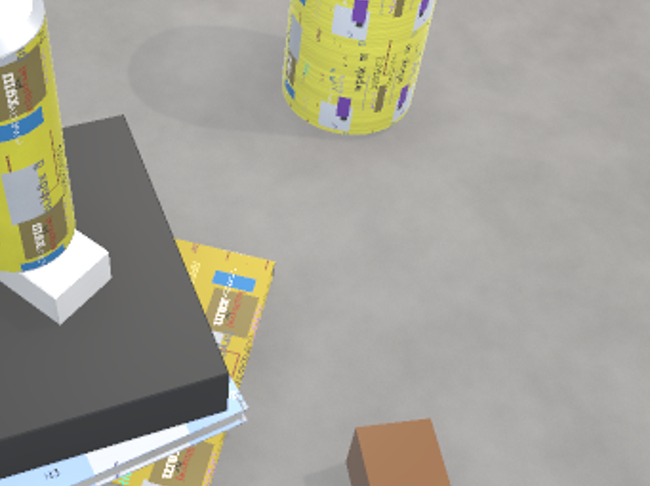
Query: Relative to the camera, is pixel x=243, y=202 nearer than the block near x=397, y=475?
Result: no
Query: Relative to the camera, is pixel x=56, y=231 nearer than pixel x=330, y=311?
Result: yes
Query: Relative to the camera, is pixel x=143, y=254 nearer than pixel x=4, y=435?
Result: no
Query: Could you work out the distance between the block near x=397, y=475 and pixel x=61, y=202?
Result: ~19.7 cm
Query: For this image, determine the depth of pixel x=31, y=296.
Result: Pixel x=31, y=296 sits about 45.9 cm away.
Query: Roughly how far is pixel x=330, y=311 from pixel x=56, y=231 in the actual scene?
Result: Close to 17.8 cm.
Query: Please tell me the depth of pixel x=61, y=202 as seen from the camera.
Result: Around 43.3 cm.
